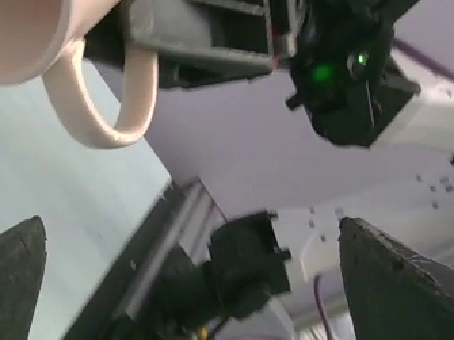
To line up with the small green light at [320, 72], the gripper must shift right.
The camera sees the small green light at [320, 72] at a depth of 0.342 m.
